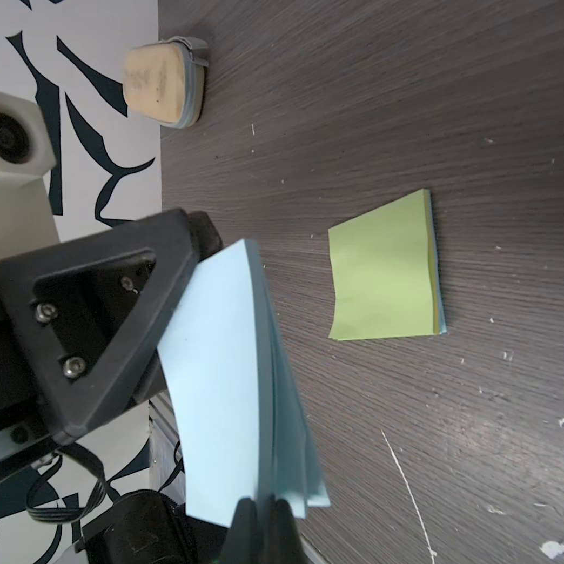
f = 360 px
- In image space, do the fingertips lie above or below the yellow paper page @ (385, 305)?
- Below
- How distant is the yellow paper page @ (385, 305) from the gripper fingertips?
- Approximately 15.5 cm
